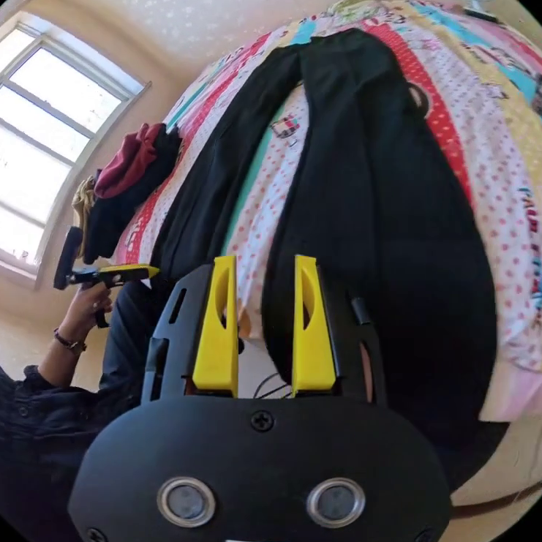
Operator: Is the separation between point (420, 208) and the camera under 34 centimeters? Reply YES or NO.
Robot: YES.
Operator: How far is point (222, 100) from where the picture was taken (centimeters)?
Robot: 60.5
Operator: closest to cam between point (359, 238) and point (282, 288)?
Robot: point (359, 238)
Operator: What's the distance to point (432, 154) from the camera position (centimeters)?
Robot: 17.8
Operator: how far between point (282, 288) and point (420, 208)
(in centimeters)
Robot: 17.8
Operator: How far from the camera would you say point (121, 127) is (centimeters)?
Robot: 115.4
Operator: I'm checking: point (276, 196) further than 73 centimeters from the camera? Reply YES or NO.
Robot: NO.
